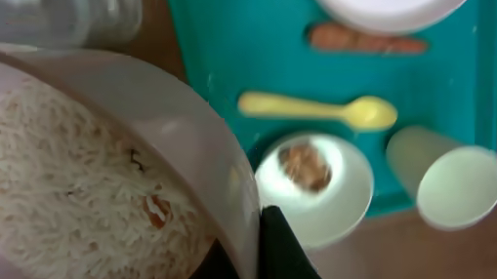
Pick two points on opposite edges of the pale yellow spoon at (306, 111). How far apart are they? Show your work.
Actual size ≈ 15.9 cm
Edge pixels: (239, 108), (396, 115)
Apparent size = √((396 − 239)² + (115 − 108)²) = 157 px
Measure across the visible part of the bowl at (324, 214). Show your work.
Actual size ≈ 11.6 cm
Edge pixels: (277, 143), (356, 224)
Apparent size = √((356 − 277)² + (224 − 143)²) = 113 px
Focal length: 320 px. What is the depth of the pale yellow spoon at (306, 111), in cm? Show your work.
Distance = focal length × actual size ÷ apparent size = 320 × 15.9 ÷ 157 = 32.4 cm
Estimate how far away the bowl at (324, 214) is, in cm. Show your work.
Distance = focal length × actual size ÷ apparent size = 320 × 11.6 ÷ 113 = 32.8 cm
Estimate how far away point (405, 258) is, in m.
0.40
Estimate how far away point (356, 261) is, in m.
0.39
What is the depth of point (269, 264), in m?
0.06
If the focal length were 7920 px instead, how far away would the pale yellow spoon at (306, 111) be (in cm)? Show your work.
Distance = focal length × actual size ÷ apparent size = 7920 × 15.9 ÷ 157 = 802.1 cm
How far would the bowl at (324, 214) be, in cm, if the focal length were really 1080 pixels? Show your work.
Distance = focal length × actual size ÷ apparent size = 1080 × 11.6 ÷ 113 = 110.9 cm
